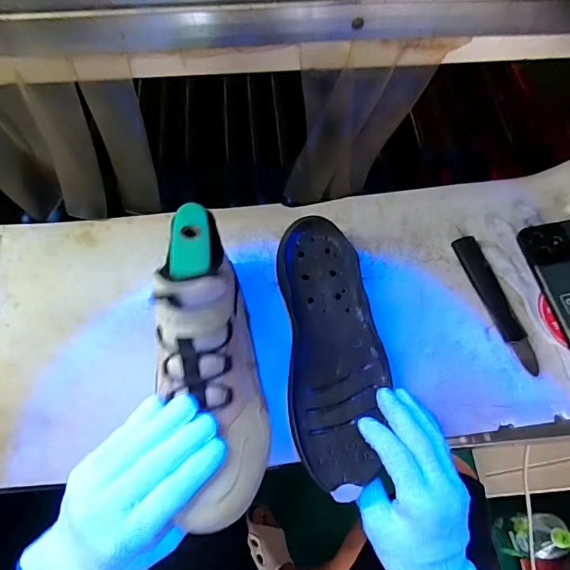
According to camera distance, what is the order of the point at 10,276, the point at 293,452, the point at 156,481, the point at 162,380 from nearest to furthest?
the point at 156,481 < the point at 162,380 < the point at 293,452 < the point at 10,276

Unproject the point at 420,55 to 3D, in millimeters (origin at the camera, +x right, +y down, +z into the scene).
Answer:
(120, -204, 404)

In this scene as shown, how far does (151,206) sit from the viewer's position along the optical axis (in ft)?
1.878

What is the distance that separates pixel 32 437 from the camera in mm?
450

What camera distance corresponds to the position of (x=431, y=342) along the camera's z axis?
49.6 centimetres

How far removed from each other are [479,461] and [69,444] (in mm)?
903

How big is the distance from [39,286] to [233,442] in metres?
0.310

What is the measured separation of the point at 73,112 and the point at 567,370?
562mm

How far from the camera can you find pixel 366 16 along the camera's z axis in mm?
368

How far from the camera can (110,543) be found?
1.046 feet

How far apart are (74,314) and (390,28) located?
43.0cm

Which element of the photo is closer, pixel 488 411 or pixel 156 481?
pixel 156 481

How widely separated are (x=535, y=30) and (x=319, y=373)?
0.358 m

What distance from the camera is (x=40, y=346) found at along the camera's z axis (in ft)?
1.629

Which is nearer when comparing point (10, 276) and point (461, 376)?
point (461, 376)

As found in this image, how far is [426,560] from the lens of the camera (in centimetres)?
37.2

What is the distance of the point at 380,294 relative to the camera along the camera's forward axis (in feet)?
1.720

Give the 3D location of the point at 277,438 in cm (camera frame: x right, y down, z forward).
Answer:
(-0.8, 14.8, 43.9)

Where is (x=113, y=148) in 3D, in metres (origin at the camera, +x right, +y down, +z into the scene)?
(-0.185, -0.148, 0.492)

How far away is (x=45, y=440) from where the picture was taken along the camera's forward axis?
0.448 metres

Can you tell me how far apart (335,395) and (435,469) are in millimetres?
111

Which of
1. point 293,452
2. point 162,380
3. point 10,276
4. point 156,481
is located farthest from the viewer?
point 10,276

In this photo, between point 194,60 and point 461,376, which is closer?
point 194,60
